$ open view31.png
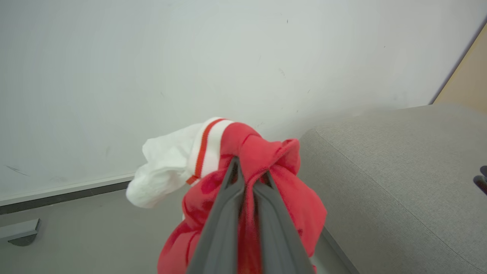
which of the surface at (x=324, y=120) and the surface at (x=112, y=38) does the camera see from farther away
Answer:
The farther one is the surface at (x=324, y=120).
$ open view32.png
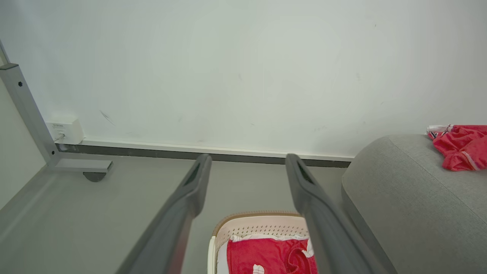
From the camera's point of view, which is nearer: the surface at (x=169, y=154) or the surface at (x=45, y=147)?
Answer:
The surface at (x=45, y=147).
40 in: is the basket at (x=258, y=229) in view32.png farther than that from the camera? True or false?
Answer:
false
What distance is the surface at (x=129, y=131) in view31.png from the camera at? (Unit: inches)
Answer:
It's about 24.2 in away.
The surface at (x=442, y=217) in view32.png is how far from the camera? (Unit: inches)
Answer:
Roughly 14.6 in from the viewpoint.
